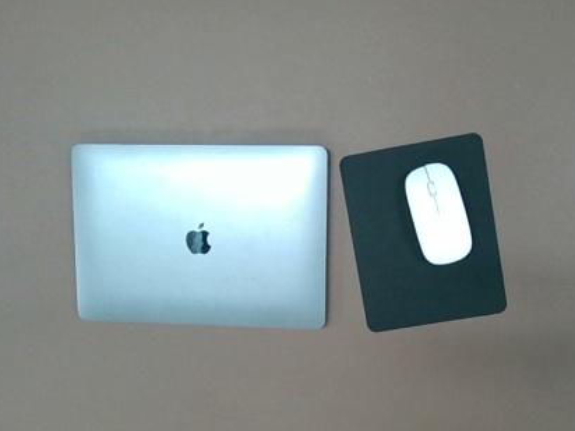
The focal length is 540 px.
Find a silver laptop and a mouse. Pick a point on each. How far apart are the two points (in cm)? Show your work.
Silver laptop: at (201, 235), depth: about 63.6 cm
Mouse: at (437, 207), depth: about 59.8 cm
Difference in the image plane: about 27.3 cm
Depth difference = 63.6 - 59.8 = 3.8 cm
Straight-line distance = sqrt(difference in the image plane^2 + depth difference^2) = sqrt(27.3^2 + 3.8^2) = 27.6 cm
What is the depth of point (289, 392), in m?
0.658
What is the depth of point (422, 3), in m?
0.599
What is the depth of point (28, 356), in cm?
67.5
